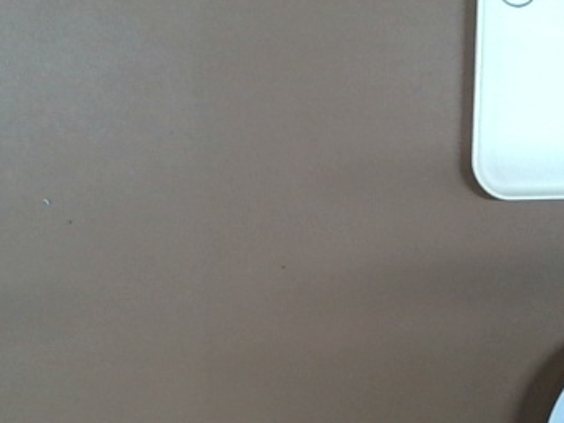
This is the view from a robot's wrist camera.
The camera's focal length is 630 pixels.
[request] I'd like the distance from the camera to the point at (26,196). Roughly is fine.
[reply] 50 centimetres
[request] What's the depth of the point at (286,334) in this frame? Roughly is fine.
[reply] 53 centimetres
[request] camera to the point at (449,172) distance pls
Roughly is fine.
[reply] 51 centimetres
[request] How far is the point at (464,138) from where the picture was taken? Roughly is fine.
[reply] 51 centimetres
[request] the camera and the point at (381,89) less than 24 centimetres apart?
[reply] no
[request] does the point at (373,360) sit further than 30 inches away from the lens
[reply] no
